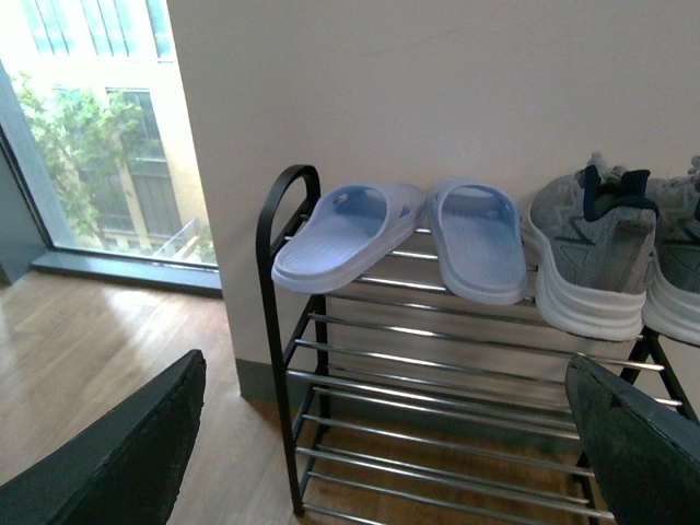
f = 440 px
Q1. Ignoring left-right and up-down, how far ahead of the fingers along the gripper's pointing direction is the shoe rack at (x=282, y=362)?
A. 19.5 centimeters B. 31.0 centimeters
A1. B

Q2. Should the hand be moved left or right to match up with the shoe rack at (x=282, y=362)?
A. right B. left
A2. B

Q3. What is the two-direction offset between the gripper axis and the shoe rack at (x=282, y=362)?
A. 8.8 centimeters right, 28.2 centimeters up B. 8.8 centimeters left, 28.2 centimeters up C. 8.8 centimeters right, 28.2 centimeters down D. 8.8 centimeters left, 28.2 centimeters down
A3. D

